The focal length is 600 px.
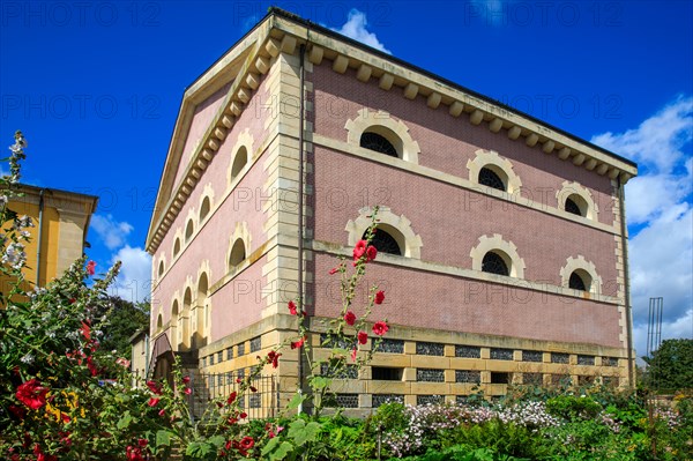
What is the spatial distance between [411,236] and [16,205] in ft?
38.9

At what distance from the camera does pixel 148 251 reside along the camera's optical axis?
29297 millimetres

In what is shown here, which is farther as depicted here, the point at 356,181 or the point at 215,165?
the point at 215,165

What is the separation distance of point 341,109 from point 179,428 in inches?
408

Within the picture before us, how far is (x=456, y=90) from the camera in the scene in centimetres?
1566

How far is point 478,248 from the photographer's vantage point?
50.9 ft

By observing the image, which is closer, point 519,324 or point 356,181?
point 356,181

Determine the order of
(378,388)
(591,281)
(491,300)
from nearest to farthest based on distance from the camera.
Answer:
(378,388) → (491,300) → (591,281)

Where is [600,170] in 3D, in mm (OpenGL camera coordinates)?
(8290, 1964, -19734)

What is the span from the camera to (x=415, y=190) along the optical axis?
14508mm

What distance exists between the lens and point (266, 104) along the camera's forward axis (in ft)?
44.7

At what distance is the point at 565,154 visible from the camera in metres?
18.5

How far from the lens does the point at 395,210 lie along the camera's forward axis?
1395 cm

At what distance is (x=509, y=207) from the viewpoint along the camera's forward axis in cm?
1664

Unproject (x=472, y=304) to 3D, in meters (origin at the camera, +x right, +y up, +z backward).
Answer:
(3.13, -1.83, -14.94)

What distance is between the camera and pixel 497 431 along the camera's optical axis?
9727 mm

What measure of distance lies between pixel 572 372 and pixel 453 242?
5.56m

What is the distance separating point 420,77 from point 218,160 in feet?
21.1

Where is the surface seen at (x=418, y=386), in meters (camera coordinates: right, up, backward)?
(1.59, -3.43, -13.27)

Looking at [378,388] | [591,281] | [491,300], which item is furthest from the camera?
[591,281]

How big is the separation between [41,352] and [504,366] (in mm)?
13249

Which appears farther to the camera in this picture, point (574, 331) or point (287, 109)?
point (574, 331)

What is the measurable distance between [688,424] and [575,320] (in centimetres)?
527
